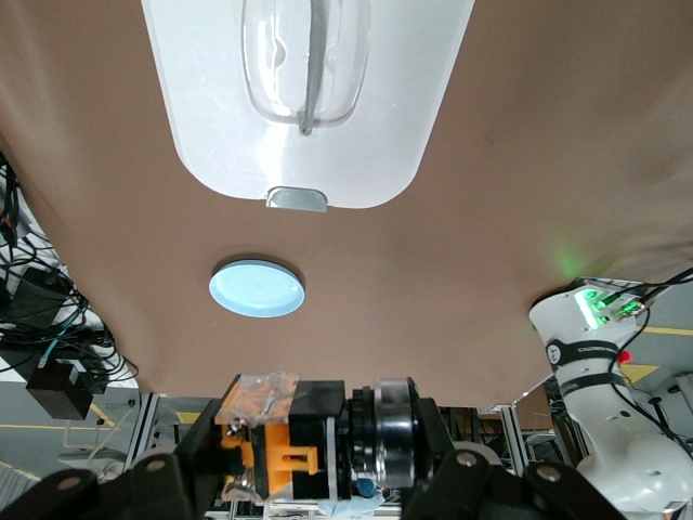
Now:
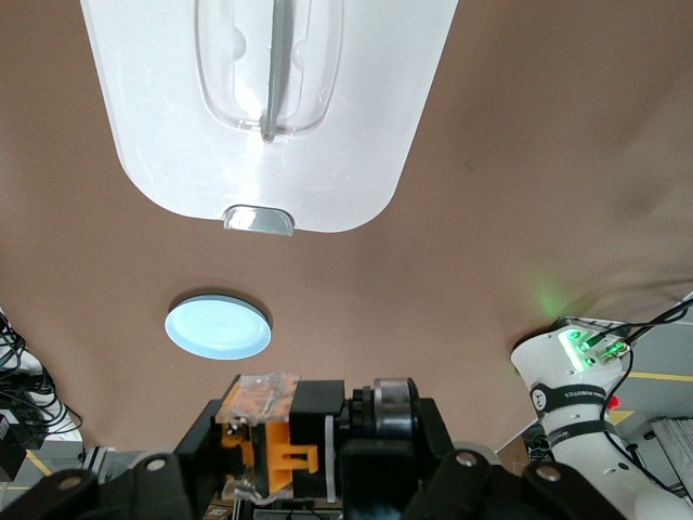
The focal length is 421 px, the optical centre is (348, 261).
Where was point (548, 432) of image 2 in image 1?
[560, 384]
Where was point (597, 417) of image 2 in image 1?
[605, 370]
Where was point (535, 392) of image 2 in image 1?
[550, 347]
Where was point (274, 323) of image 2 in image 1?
[307, 285]
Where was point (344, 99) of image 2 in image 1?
[371, 94]
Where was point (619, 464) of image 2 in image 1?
[621, 412]
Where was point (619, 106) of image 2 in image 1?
[637, 78]
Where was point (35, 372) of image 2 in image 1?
[96, 328]
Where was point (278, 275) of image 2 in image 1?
[310, 241]
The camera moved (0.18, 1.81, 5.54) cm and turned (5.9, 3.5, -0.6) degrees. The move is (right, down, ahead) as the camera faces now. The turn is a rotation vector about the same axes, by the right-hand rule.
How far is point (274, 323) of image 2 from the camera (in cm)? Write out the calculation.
Same point in image 1: (307, 285)
Lens distortion: small
Corrected for the turn = (307, 285) rotated by (-5.9, -3.5, 0.6) degrees = (280, 329)
Disparity in x = 280 - 274 = 6 px, too small to triangulate
Depth ≈ 77.2 cm
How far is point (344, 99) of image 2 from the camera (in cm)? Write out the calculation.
Same point in image 1: (371, 94)
Lens distortion: small
Corrected for the turn = (371, 94) rotated by (-5.9, -3.5, 0.6) degrees = (346, 143)
Disparity in y = 143 - 99 = 44 px
Pixels from centre = 143 - 261 = -118 px
Depth = (focal length · move down - pixels from centre · move ahead) / disparity = (421 · 1.81 - (-118) · 5.54) / 44 = (762.01 - (-653.72)) / 44 = 1415.73 / 44 = 32.2 cm
